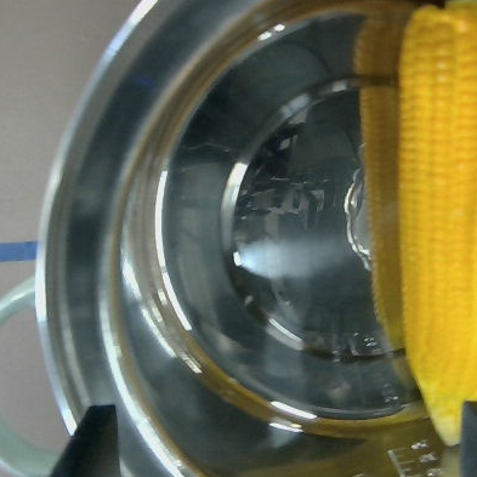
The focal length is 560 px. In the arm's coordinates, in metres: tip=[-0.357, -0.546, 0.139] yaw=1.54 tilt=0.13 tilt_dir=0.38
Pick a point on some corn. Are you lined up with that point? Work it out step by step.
Corn: pixel (471, 78)
Spot straight below the gripper: (254, 283)
Offset right in the picture ≈ 0.067 m
Offset up in the picture ≈ 0.094 m
Picture right, in the arm's axes = (cos(yaw), sin(yaw)) = (cos(1.54), sin(1.54)) = (0.031, 1.000)
Picture up, in the arm's axes = (-sin(yaw), cos(yaw)) = (-1.000, 0.031)
Move = offset right × picture right + offset up × picture up = 0.067 × (0.031, 1.000) + 0.094 × (-1.000, 0.031) = (-0.092, 0.070) m
Goal = tip + move = (-0.357, -0.546) + (-0.092, 0.070) = (-0.449, -0.476) m
Length of the move = √((-0.092)² + 0.070²) = 0.116 m
Lined up (within 0.02 m)? 0.116 ≥ 0.02, so no
